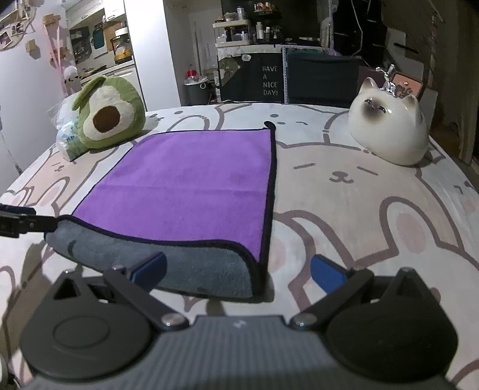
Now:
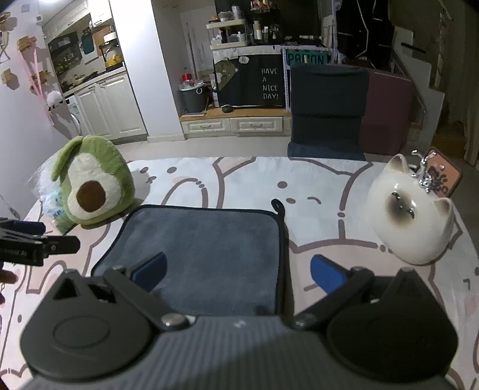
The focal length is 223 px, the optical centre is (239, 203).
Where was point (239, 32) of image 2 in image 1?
[242, 32]
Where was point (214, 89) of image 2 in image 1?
[217, 85]
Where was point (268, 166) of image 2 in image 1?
[263, 107]
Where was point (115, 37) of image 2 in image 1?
[127, 31]
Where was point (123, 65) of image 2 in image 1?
[132, 59]
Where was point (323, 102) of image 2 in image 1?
[317, 86]
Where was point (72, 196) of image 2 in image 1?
[89, 118]
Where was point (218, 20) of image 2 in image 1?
[224, 20]
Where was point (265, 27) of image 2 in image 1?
[267, 27]
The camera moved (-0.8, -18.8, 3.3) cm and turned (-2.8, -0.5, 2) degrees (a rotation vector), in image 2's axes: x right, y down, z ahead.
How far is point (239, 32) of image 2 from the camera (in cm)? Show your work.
In image 1: (242, 32)
Lens distortion: too large to triangulate
Depth ≈ 146.7 cm
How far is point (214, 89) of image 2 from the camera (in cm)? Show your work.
In image 1: (217, 85)
Lens distortion: too large to triangulate
Depth ≈ 194.7 cm
